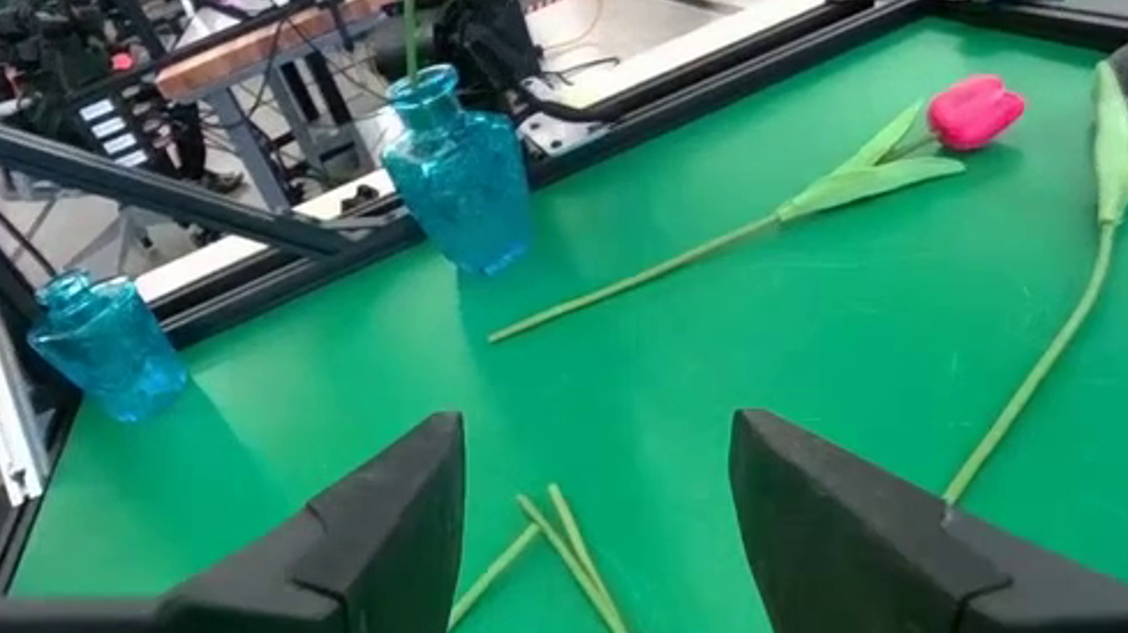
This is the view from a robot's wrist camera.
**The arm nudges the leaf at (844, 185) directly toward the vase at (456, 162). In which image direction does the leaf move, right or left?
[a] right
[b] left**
[b] left

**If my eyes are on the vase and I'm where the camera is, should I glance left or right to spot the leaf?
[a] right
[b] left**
[a] right

